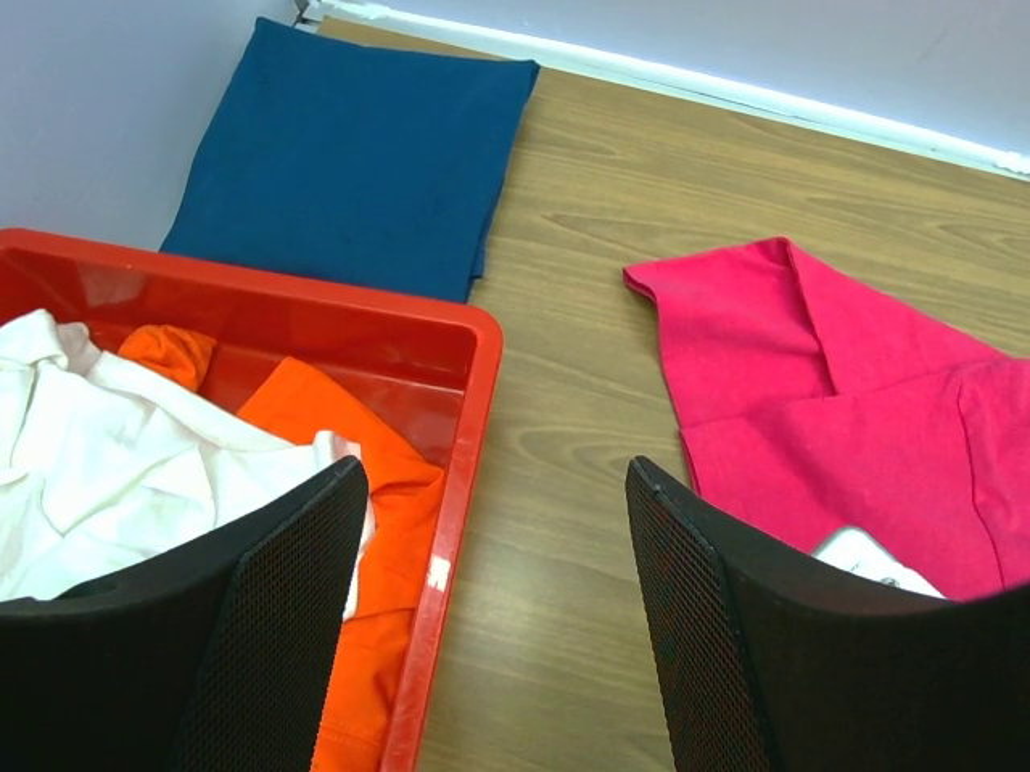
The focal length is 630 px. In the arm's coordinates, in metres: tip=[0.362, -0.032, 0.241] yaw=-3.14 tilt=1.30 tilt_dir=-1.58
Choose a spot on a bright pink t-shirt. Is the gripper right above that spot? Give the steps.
Bright pink t-shirt: pixel (834, 409)
Spot straight below the gripper: (487, 591)
Offset right in the image ~ 0.214 m
Offset up in the image ~ 0.108 m
Image right, in the arm's axes = (cos(yaw), sin(yaw)) = (cos(-3.14), sin(-3.14)) = (-1.000, -0.002)
Image up, in the arm's axes = (-sin(yaw), cos(yaw)) = (0.002, -1.000)
Move = offset right * image right + offset up * image up = 0.214 * (-1.000, -0.002) + 0.108 * (0.002, -1.000) = (-0.214, -0.108) m
Goal = tip + move = (0.362, -0.032) + (-0.214, -0.108) = (0.148, -0.140) m
Length of the move = sqrt((-0.214)**2 + (-0.108)**2) = 0.240 m
Lined up (within 0.02 m)? 0.240 >= 0.02, so no
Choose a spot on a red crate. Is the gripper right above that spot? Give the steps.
Red crate: pixel (416, 357)
Spot straight below the gripper: (487, 591)
Offset right in the image ~ -0.044 m
Offset up in the image ~ 0.125 m
Image right, in the arm's axes = (cos(yaw), sin(yaw)) = (cos(-3.14), sin(-3.14)) = (-1.000, -0.002)
Image up, in the arm's axes = (-sin(yaw), cos(yaw)) = (0.002, -1.000)
Move = offset right * image right + offset up * image up = -0.044 * (-1.000, -0.002) + 0.125 * (0.002, -1.000) = (0.044, -0.125) m
Goal = tip + move = (0.362, -0.032) + (0.044, -0.125) = (0.406, -0.157) m
Length of the move = sqrt(0.044**2 + (-0.125)**2) = 0.133 m
Lined up (within 0.02 m)? 0.133 >= 0.02, so no
